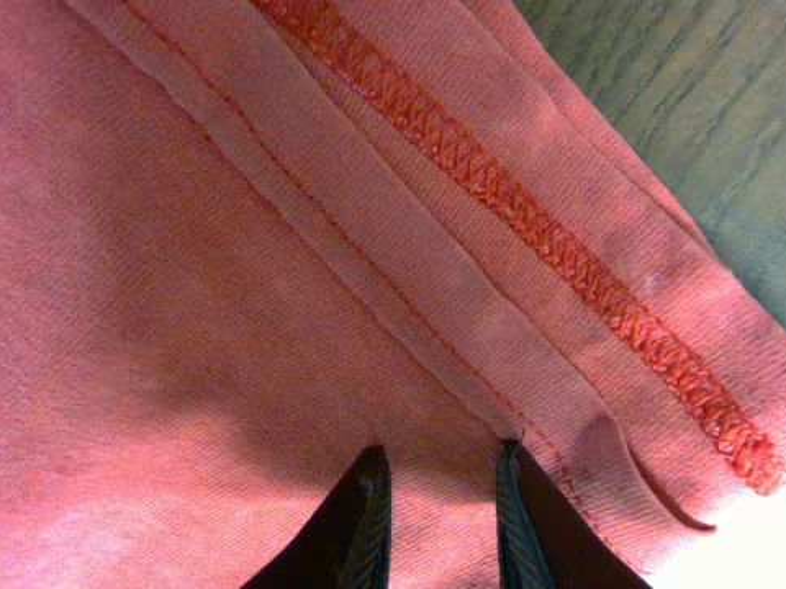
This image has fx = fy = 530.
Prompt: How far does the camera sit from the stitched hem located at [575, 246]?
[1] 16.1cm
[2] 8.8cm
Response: 2

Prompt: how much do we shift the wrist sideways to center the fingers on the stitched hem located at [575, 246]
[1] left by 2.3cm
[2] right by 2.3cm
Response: 2

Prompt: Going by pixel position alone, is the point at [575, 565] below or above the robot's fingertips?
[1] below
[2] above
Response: 1

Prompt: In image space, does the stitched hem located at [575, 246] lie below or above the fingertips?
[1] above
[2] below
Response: 1

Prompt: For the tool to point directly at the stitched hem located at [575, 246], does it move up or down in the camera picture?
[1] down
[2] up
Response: 2

